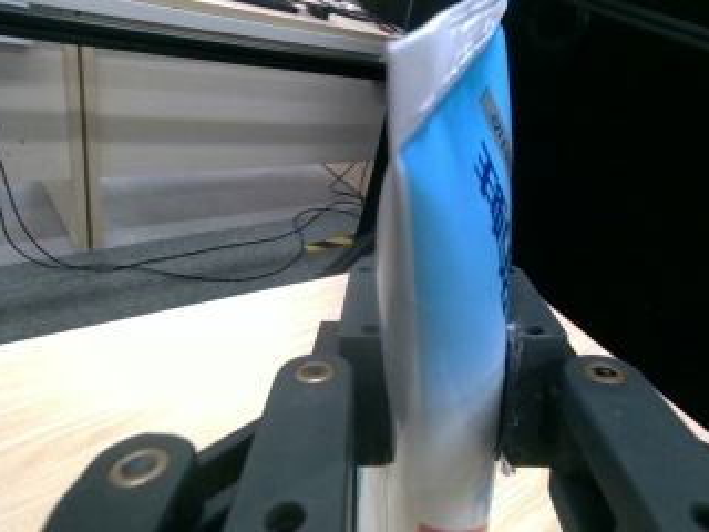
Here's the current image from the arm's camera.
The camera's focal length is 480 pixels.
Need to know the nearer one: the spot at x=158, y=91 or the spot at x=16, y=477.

the spot at x=16, y=477

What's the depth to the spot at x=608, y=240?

122.0 centimetres

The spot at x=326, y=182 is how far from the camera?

232.7 centimetres

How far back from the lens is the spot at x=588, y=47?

116.2 centimetres

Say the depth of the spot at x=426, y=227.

6.4 centimetres

